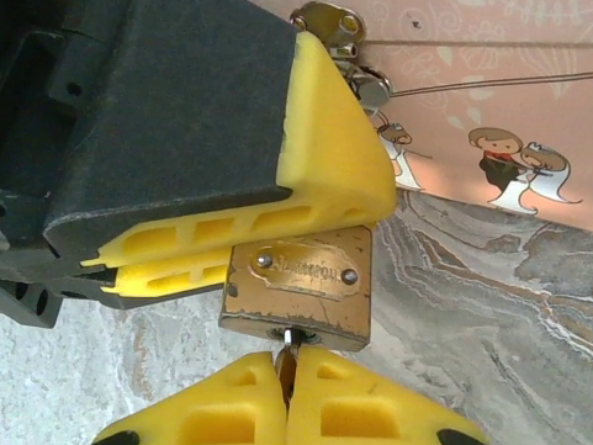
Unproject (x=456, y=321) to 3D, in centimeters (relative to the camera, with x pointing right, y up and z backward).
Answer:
(4.7, -2.9, -14.3)

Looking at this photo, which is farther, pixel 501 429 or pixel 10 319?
pixel 10 319

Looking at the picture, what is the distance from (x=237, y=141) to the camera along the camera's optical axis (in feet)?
0.255

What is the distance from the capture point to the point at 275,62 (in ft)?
0.281

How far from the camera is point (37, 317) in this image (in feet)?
0.379

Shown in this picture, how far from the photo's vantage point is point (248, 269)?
0.091 meters

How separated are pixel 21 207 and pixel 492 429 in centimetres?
11.9

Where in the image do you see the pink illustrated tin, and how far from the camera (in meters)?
[503, 85], 0.106 meters

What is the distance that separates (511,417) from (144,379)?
122mm

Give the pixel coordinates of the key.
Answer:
(289,349)

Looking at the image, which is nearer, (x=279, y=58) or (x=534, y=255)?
(x=279, y=58)

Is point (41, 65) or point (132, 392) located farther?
point (132, 392)

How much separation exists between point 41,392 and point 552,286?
0.191 metres

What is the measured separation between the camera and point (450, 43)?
0.340 ft

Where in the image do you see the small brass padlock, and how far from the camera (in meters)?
(300, 287), 0.092 meters

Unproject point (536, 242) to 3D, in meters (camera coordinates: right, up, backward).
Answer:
(0.072, -0.006, -0.146)

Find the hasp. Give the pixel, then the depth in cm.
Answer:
[345, 54], 11.9 cm

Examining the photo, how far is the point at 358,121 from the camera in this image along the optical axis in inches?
3.84

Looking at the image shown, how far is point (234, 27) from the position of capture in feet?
0.283

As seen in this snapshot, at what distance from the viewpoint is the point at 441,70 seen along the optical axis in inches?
4.37

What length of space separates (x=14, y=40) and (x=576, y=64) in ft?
0.346
